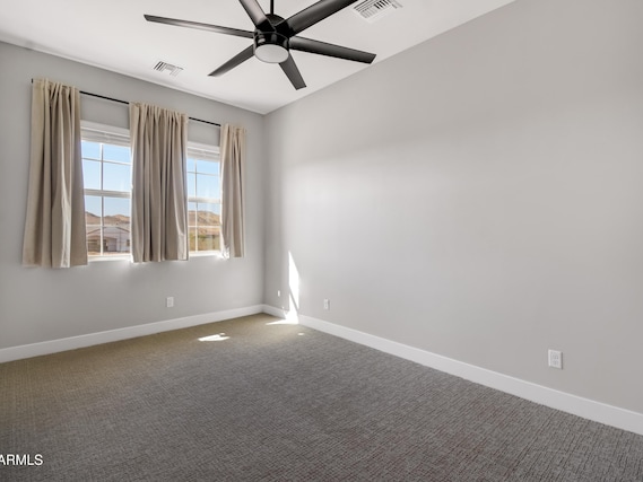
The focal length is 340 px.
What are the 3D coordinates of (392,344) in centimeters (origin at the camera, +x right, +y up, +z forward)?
(75, -110, 362)

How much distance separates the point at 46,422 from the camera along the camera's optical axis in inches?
90.8

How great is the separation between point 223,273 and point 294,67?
3.11m

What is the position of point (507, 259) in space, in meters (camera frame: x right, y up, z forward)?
(1.52, -0.15, 2.78)

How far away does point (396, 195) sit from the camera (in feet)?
11.8

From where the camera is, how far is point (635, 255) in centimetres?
221

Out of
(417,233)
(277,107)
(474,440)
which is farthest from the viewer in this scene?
(277,107)

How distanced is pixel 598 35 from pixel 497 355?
244 centimetres

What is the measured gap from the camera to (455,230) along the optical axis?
310 cm

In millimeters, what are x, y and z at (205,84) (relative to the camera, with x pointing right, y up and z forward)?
(-1461, 1972, 4312)

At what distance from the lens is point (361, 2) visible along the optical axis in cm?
271

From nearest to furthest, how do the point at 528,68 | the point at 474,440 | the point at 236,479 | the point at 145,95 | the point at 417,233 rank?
the point at 236,479, the point at 474,440, the point at 528,68, the point at 417,233, the point at 145,95

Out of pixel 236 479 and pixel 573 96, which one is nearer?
pixel 236 479

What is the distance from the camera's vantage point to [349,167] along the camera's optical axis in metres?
4.10

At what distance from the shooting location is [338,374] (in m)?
3.11

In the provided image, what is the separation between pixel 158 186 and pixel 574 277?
4273 millimetres

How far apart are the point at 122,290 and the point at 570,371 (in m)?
4.46

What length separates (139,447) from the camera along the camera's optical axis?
6.73 ft

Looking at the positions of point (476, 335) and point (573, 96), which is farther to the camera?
point (476, 335)

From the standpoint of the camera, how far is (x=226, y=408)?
2.53 m

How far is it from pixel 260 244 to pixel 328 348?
223cm

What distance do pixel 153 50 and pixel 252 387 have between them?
11.3 feet

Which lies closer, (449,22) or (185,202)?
(449,22)
